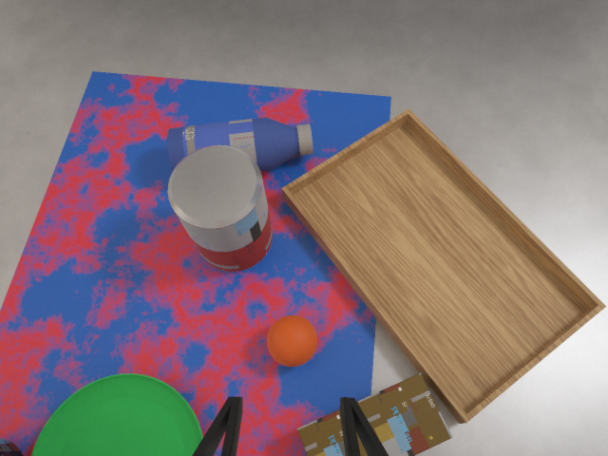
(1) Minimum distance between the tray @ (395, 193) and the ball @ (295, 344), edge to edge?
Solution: 5 cm
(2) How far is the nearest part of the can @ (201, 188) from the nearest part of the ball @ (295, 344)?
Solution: 6 cm
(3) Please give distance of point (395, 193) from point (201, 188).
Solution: 20 cm
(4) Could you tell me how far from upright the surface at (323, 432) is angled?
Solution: 90°
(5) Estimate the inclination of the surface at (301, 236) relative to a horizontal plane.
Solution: 0°
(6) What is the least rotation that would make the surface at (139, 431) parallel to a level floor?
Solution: 0°
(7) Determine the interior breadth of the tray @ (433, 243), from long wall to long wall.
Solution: 15 cm
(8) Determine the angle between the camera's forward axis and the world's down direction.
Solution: 24°
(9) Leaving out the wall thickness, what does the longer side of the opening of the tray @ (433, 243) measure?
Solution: 25 cm
